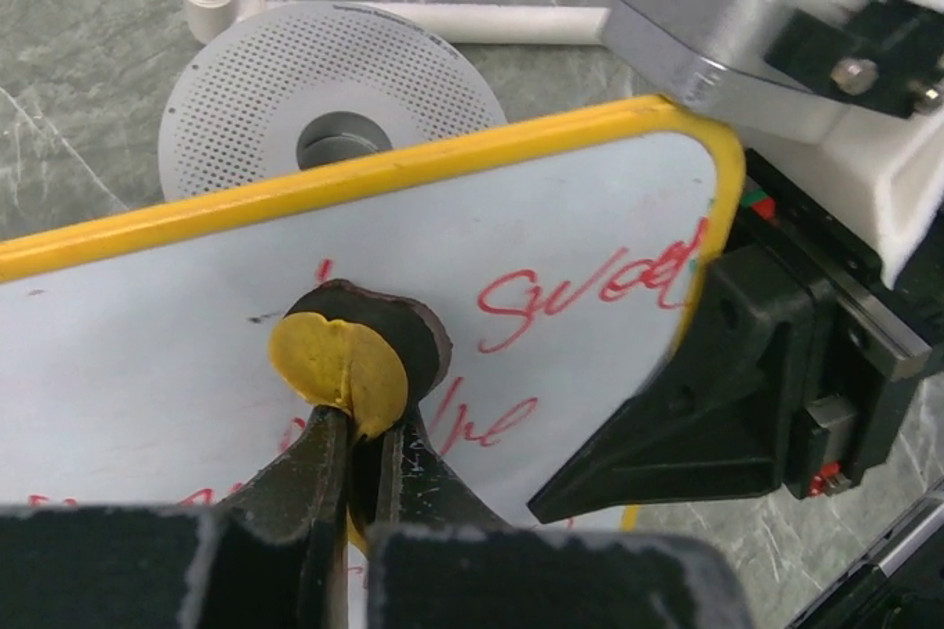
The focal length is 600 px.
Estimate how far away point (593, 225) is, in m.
0.13
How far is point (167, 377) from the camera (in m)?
0.14
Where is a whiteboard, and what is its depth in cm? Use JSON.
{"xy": [72, 384], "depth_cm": 13.1}
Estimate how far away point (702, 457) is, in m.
0.19
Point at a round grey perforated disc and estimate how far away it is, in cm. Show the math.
Location: (325, 83)
Edges: (164, 117), (455, 51)
Apparent span = sqrt((455 - 164)^2 + (117 - 51)^2) = 298 px
Physical span: about 17.3 cm
Depth = focal length * physical span / apparent span = 600 * 17.3 / 298 = 34.8 cm
